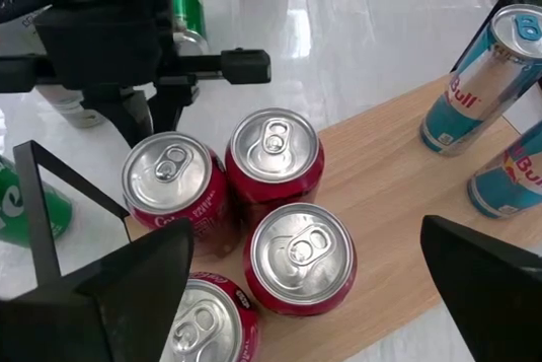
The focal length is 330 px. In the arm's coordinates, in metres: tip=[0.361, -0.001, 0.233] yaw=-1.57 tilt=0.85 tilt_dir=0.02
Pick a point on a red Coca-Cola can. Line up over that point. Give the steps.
Red Coca-Cola can: pixel (300, 258)
Where the gripper would land: (301, 282)
Offset right in the picture ~ 0.000 m
Offset up in the picture ~ 0.013 m
Picture right, in the arm's axes = (cos(yaw), sin(yaw)) = (cos(-1.57), sin(-1.57)) = (0.001, -1.000)
Picture up, in the arm's axes = (-sin(yaw), cos(yaw)) = (1.000, 0.001)
Move = offset right * picture right + offset up * picture up = 0.000 * (0.001, -1.000) + 0.013 * (1.000, 0.001) = (0.013, 0.000) m
New position = tip + move = (0.361, -0.001) + (0.013, 0.000) = (0.374, -0.001) m
Distance to move = sqrt(0.013**2 + 0.000**2) = 0.013 m
Lined up already (within 0.02 m)? 0.013 < 0.02, so yes
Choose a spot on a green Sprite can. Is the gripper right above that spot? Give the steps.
Green Sprite can: pixel (189, 35)
Where the gripper would land: (301, 282)
Offset right in the picture ~ -0.122 m
Offset up in the picture ~ 0.308 m
Picture right, in the arm's axes = (cos(yaw), sin(yaw)) = (cos(-1.57), sin(-1.57)) = (0.001, -1.000)
Picture up, in the arm's axes = (-sin(yaw), cos(yaw)) = (1.000, 0.001)
Move = offset right * picture right + offset up * picture up = -0.122 * (0.001, -1.000) + 0.308 * (1.000, 0.001) = (0.308, 0.122) m
New position = tip + move = (0.361, -0.001) + (0.308, 0.122) = (0.669, 0.121) m
Distance to move = sqrt(0.308**2 + 0.122**2) = 0.331 m
Lined up (within 0.02 m)? 0.331 >= 0.02, so no
